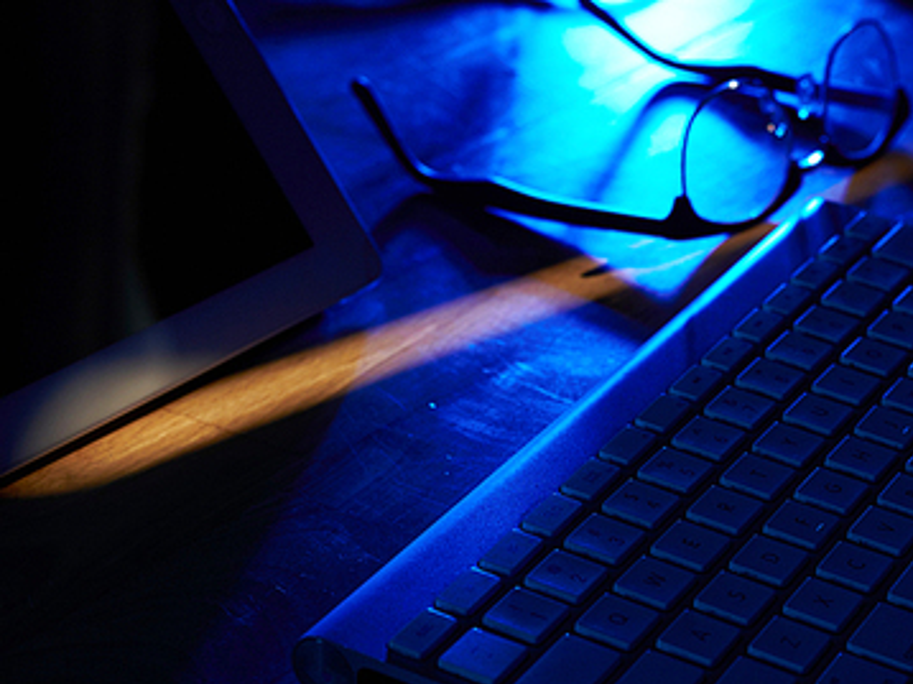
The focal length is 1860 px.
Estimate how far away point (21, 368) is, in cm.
55.6
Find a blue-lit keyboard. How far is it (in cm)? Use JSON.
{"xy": [771, 511], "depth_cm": 51.1}
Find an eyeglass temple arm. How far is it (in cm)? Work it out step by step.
Location: (526, 197)
Edges: (350, 88), (723, 230)
Apparent size = √((723 - 350)² + (230 - 88)²) = 399 px
True size ≈ 14.4 cm
Depth = focal length · true size / apparent size = 1860 · 14.4 / 399 = 67.1 cm
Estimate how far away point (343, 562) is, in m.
0.53
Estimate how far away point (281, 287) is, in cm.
61.2
